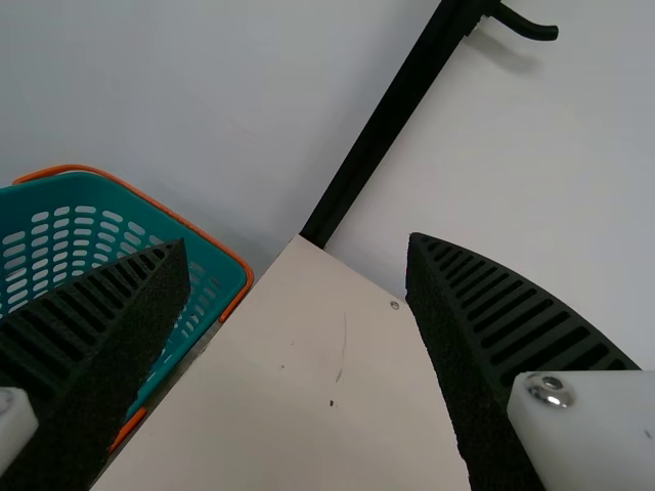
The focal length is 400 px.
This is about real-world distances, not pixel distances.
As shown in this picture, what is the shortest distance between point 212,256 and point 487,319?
50.3 centimetres

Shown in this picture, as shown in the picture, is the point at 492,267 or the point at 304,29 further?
the point at 304,29

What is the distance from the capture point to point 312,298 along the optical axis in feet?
1.597

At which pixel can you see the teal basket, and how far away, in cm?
(76, 187), 51.8 cm

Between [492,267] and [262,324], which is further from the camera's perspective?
[262,324]

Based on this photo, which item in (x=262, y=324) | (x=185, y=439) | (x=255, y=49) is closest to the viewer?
(x=185, y=439)

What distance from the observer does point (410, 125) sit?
1.769ft

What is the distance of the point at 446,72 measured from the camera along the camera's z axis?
50.4 centimetres

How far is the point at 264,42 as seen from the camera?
1.748 feet

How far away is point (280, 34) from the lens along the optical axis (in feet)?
1.716

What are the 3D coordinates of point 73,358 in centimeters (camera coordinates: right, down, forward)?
(-5.2, 2.4, 8.1)

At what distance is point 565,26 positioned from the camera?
0.454 m

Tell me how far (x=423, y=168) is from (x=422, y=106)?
0.083 metres

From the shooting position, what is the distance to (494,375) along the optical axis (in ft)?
0.252

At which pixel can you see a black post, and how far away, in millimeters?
[379,134], 496 millimeters

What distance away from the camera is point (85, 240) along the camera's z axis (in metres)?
0.574

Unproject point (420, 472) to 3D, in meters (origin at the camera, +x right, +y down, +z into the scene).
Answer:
(0.090, 0.226, 0.384)

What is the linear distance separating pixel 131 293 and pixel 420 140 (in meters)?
0.502

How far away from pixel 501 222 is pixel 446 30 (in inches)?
10.73
